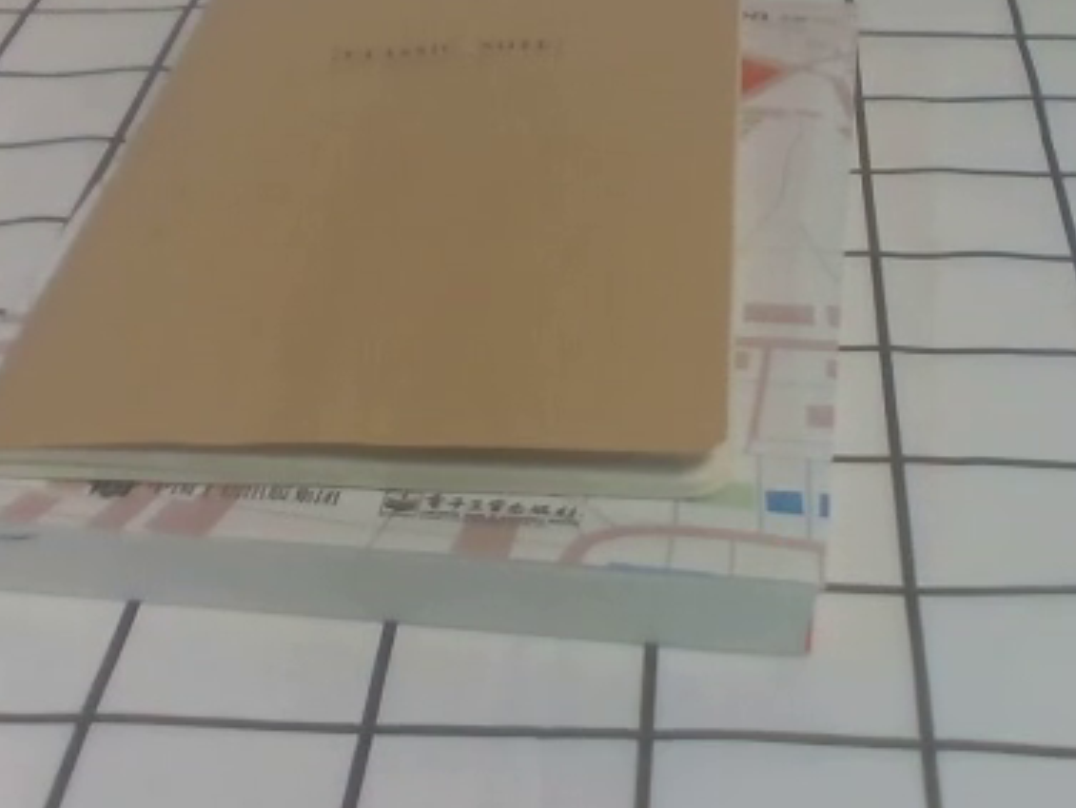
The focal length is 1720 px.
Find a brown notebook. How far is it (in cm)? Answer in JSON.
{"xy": [409, 224], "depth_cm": 37.4}
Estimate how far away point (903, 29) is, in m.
0.505
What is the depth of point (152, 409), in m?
0.328
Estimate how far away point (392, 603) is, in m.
0.317
